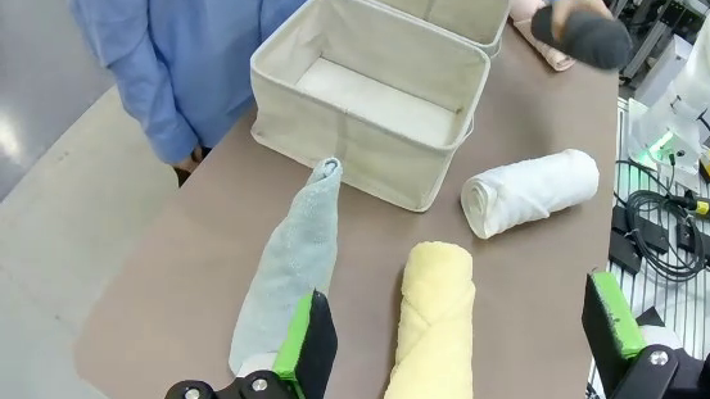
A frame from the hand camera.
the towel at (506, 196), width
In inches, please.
3.3in

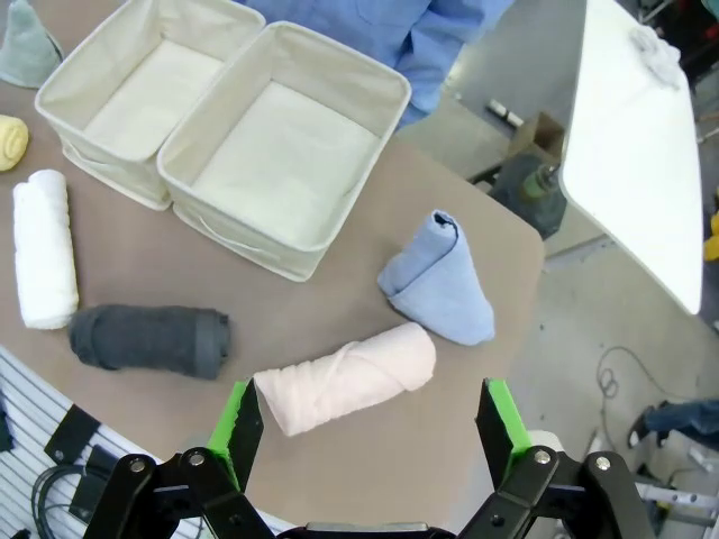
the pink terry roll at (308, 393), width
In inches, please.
3.1in

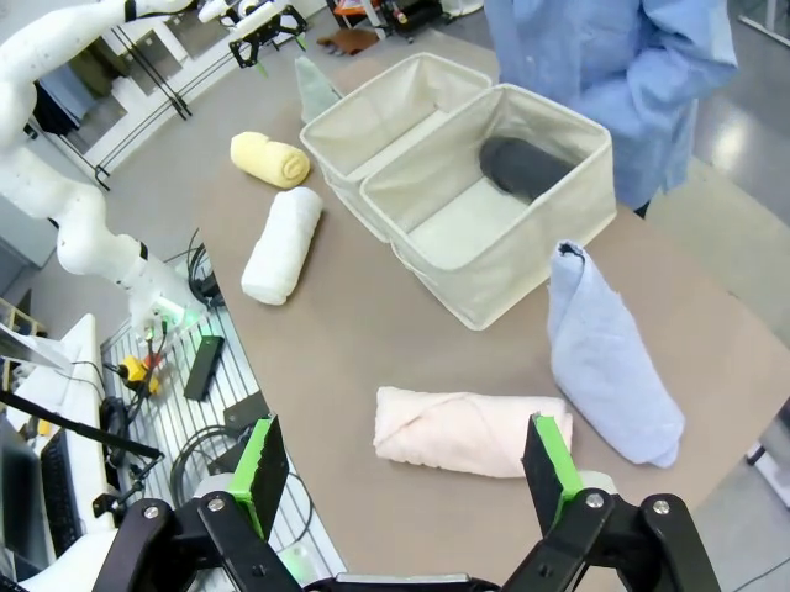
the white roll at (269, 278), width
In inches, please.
3.2in

